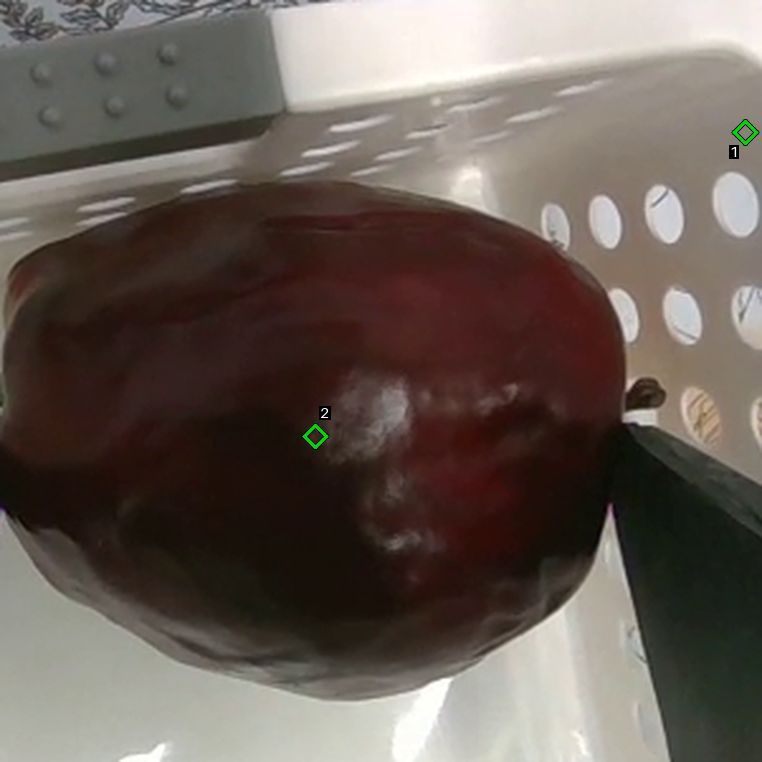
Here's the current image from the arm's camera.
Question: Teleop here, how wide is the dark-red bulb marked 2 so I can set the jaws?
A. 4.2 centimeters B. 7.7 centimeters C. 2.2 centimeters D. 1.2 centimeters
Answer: B

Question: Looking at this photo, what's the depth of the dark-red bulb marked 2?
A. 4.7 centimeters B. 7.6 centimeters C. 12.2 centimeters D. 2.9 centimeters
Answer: C

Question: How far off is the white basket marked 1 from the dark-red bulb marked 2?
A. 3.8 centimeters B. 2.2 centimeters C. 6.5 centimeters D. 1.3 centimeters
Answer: C

